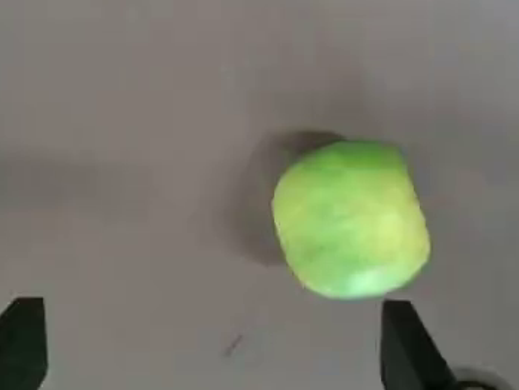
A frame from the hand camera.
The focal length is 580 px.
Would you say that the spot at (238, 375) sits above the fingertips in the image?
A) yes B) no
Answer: B
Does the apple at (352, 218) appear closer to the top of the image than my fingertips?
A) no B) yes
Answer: B
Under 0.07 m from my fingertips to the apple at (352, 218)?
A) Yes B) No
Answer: B
